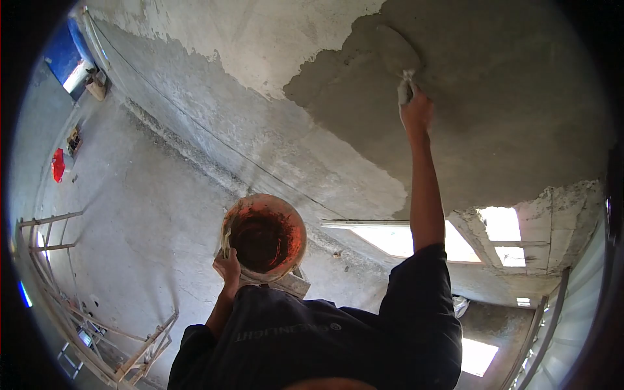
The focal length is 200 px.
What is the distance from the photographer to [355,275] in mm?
2965

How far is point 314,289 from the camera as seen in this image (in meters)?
2.711

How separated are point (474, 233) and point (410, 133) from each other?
903mm

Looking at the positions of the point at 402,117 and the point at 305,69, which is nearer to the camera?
the point at 402,117

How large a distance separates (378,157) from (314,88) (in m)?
0.361

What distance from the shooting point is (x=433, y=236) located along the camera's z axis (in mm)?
348

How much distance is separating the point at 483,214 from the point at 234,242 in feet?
3.697

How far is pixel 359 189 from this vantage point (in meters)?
1.096

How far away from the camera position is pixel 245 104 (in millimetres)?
854

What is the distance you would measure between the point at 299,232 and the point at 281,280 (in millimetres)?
244

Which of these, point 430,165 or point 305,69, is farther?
point 305,69

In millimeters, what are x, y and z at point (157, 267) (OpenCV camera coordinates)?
(-2057, 955, 1883)

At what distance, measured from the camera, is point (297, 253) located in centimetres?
66.8

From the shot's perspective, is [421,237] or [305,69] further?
[305,69]

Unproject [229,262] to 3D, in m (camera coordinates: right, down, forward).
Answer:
(-0.244, 0.194, 0.511)

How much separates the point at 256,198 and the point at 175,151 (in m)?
2.352

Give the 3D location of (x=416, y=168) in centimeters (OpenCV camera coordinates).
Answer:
(20.7, -5.4, 36.9)

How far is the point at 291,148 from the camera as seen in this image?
1.053 metres

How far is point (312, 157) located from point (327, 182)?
22.4 centimetres

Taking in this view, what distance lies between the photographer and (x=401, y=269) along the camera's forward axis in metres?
0.375

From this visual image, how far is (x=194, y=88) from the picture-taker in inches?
34.90
